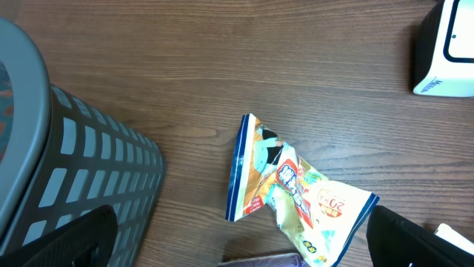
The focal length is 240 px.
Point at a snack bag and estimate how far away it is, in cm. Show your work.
Location: (323, 208)
Edges: (232, 162), (351, 238)
Span in pixels = sqrt((351 - 232)**2 + (238 - 162)**2) = 141 px
Physical span ~ 18.1 cm
Distance from the camera = focal length * physical span / span in pixels = 240 * 18.1 / 141 = 30.8 cm
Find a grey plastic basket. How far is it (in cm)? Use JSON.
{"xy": [81, 164], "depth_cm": 18.4}
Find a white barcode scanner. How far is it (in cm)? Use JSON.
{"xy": [443, 78], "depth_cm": 30.5}
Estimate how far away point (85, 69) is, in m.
0.46
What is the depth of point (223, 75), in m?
0.42
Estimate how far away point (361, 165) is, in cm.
35.6
